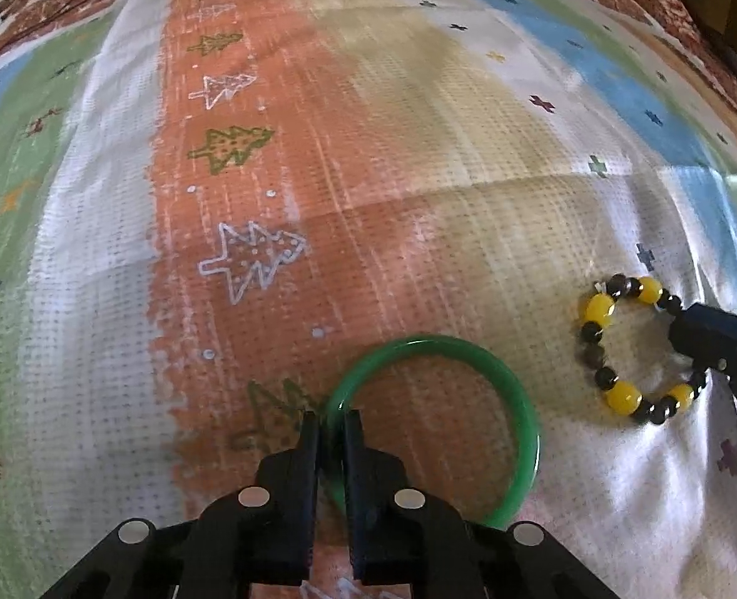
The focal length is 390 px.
Q1. how far away is the striped cloth @ 223,294 from the camera in this shot
In meters, please.
A1. 0.13 m

Q2. Find the depth of the spot at 147,108. In meters, please.
A2. 0.18 m

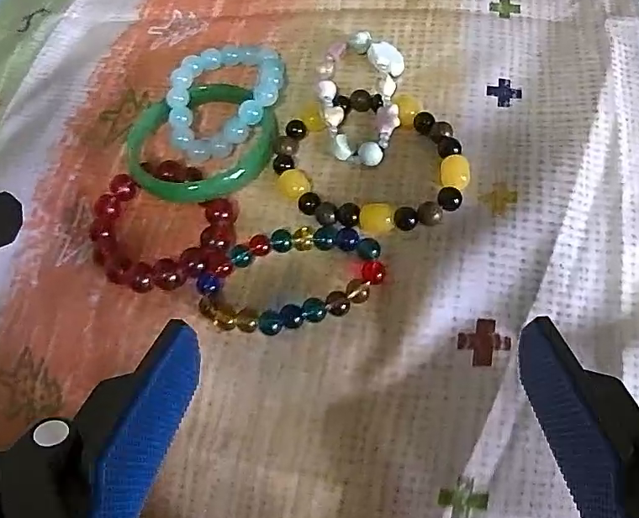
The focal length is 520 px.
Q3. how far away is the spot at 425,59 from the camera in this shot
In meters, please.
A3. 0.23 m

Q4. Find the depth of the spot at 541,271. In meters, please.
A4. 0.18 m

